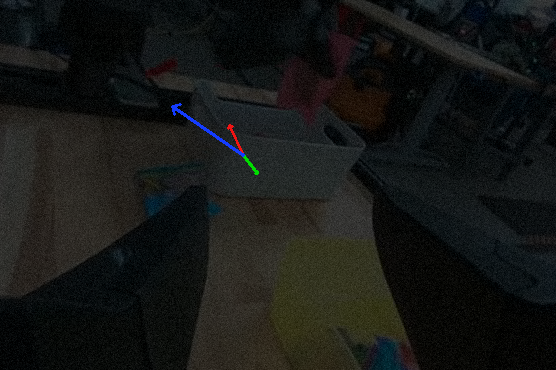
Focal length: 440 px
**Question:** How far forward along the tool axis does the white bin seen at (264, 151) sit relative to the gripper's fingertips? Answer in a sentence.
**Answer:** Moving straight along its axis, the tool tip reaches the level of the white bin seen at (264, 151) after 33.2 cm.

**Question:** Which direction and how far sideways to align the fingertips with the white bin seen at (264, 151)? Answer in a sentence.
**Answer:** For the fingers to line up with the white bin seen at (264, 151), the hand should shift 1.0 cm to the left.

